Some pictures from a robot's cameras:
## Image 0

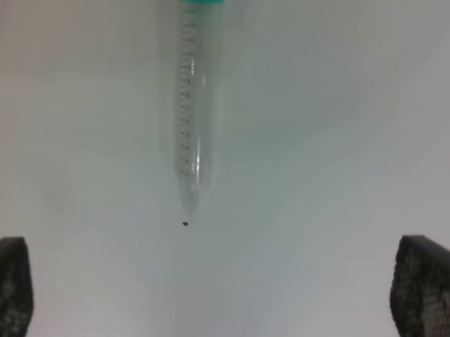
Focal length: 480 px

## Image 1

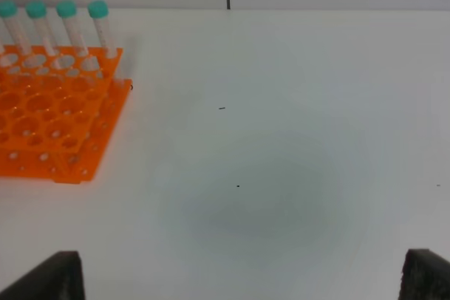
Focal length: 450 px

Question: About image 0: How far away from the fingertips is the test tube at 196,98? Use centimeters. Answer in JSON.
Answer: {"result_cm": 13.1}

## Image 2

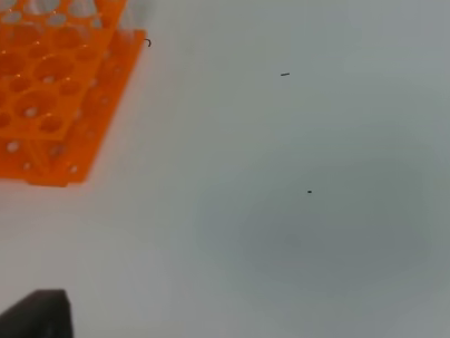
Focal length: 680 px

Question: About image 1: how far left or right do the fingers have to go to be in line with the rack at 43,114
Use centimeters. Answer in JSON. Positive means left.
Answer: {"left_cm": 18.4}

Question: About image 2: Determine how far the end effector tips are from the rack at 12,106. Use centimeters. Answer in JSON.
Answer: {"result_cm": 38.9}

